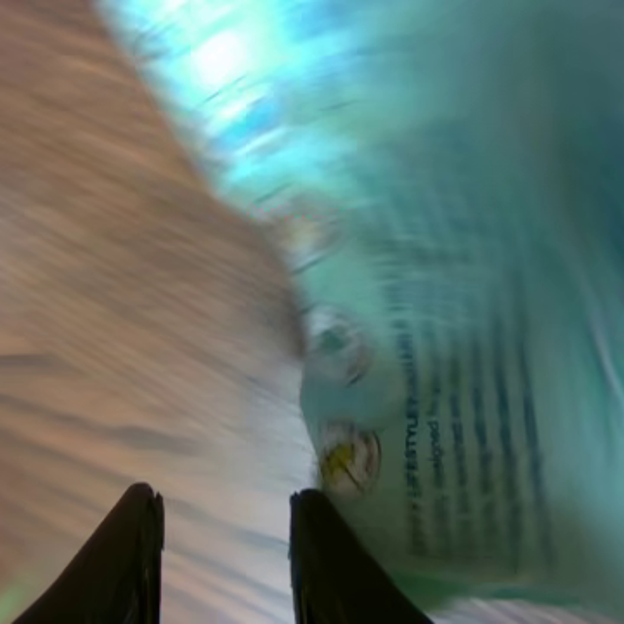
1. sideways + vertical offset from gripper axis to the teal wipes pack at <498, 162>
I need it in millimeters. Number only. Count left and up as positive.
(-41, 55)
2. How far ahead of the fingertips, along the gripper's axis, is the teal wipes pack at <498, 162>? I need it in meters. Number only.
0.020
